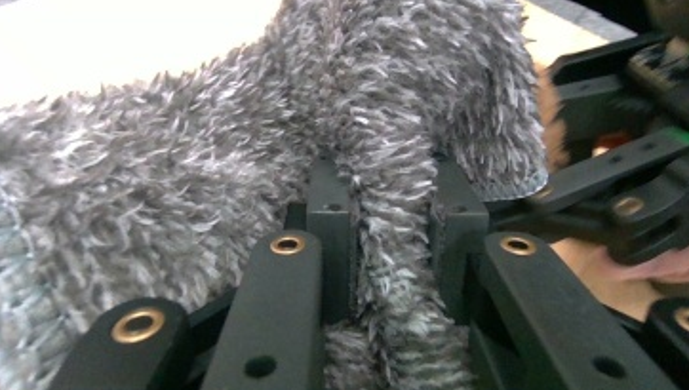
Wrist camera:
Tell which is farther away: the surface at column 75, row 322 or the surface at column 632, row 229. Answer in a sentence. Between the surface at column 75, row 322 and the surface at column 632, row 229, the greater distance from the camera belongs to the surface at column 632, row 229.
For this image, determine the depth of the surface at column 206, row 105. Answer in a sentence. The surface at column 206, row 105 has a depth from the camera of 11.2 cm.
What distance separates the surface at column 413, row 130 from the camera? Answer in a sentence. From the lens, the surface at column 413, row 130 is about 9.4 cm away.
